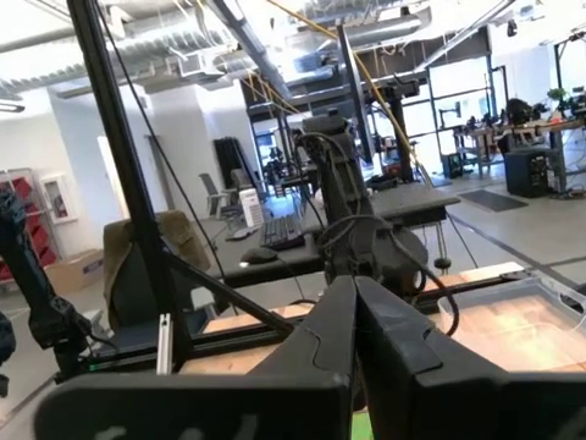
The actual distance between the spot at pixel (171, 347) and the spot at pixel (259, 116) is close to 541 cm.
The additional distance from the camera to the spot at pixel (552, 125), beyond the spot at pixel (171, 347), is 396 cm.
From the viewpoint of this photo, the spot at pixel (84, 170) is 555 cm away.
